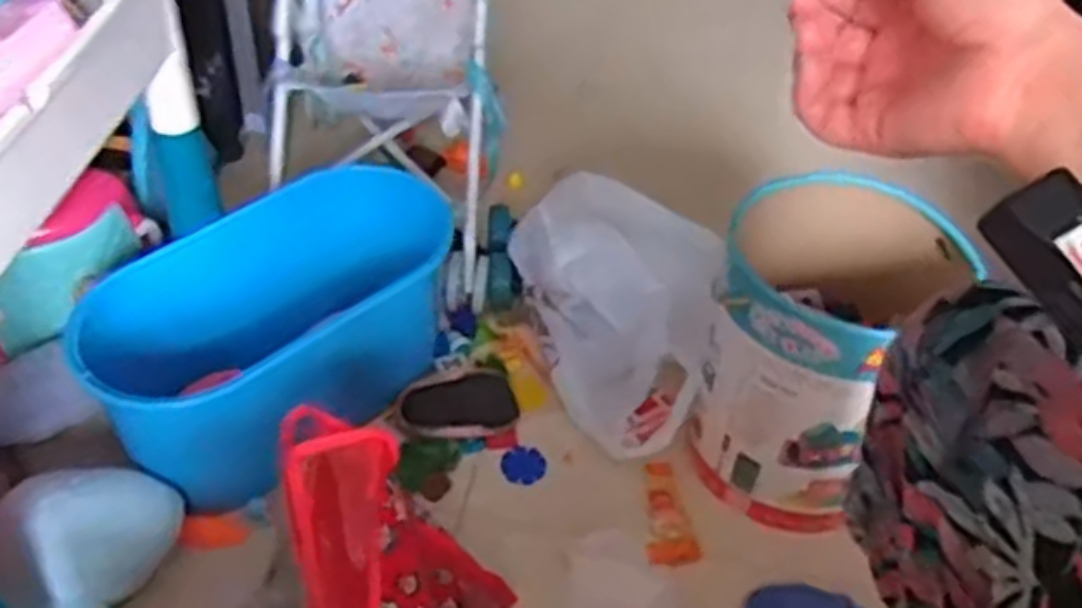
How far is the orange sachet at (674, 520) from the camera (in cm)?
105.3
